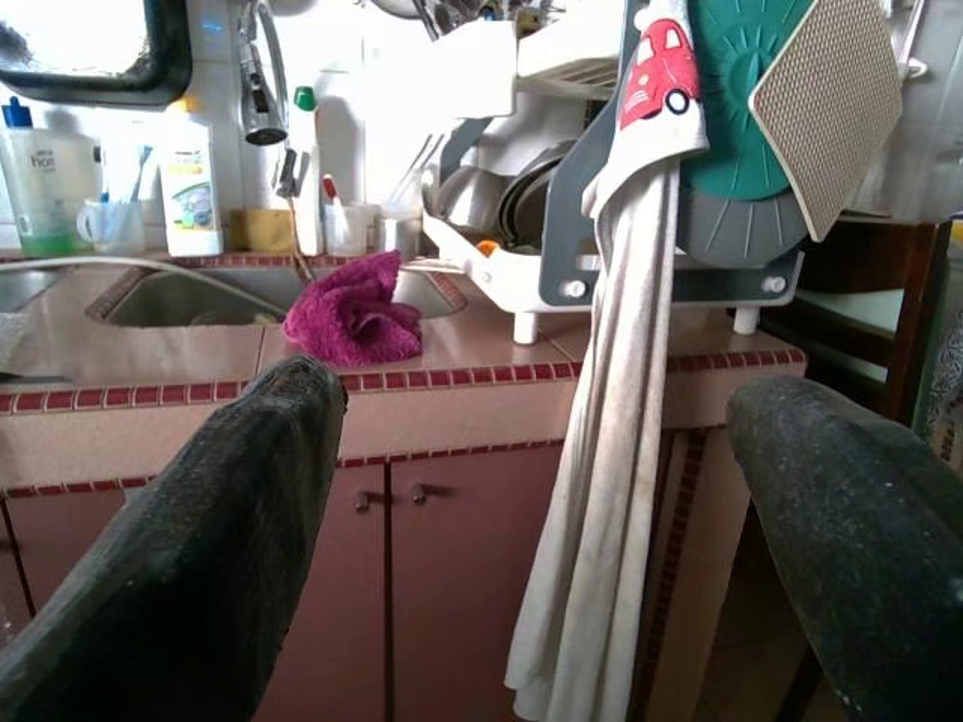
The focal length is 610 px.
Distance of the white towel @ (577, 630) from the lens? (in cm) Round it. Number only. 62
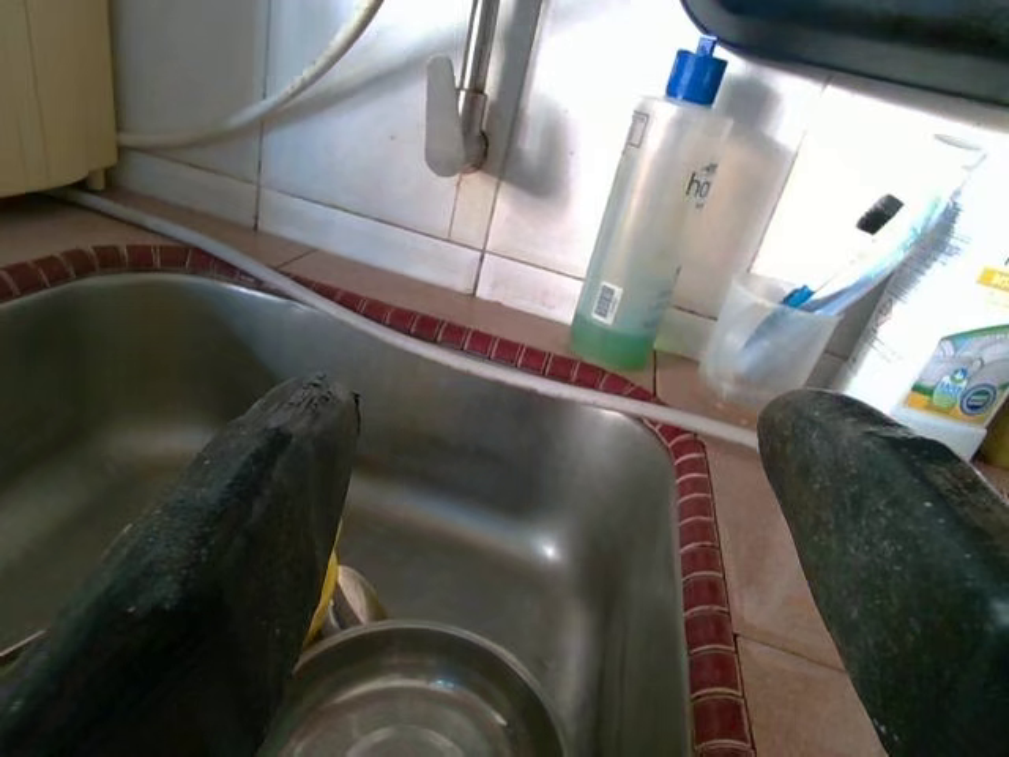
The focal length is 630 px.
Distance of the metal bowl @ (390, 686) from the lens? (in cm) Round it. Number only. 34
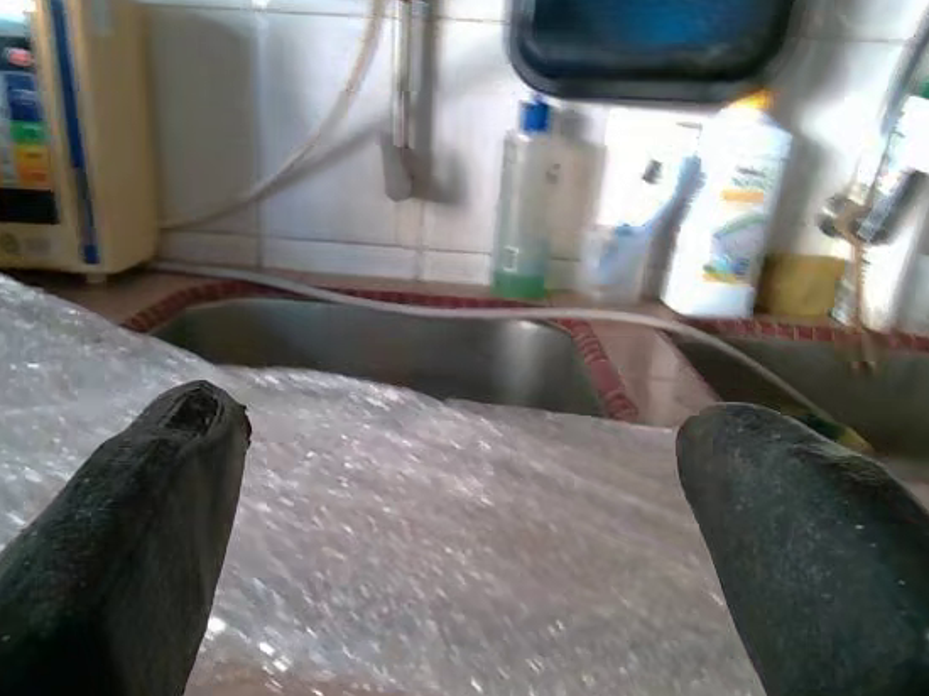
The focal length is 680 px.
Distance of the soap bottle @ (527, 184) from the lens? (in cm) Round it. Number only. 69
